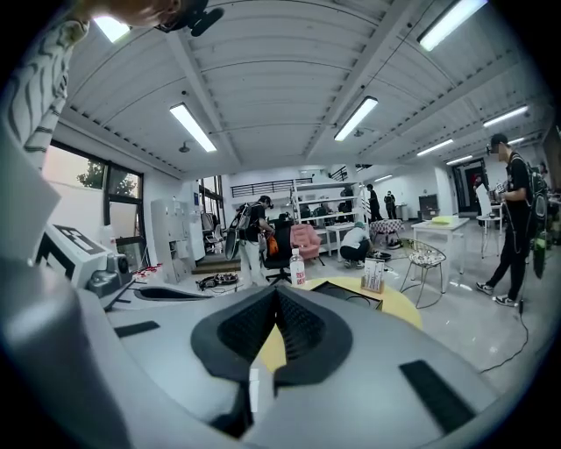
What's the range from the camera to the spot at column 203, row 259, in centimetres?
Roughly 341 cm.
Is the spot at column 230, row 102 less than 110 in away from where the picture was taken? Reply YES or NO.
YES.
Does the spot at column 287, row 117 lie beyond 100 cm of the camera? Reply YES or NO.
YES.
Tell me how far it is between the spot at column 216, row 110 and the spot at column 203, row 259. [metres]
Roughly 3.54 m.
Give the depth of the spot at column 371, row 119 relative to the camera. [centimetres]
Roughly 199 cm.
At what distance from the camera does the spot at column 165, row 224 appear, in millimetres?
Roughly 2247 mm.
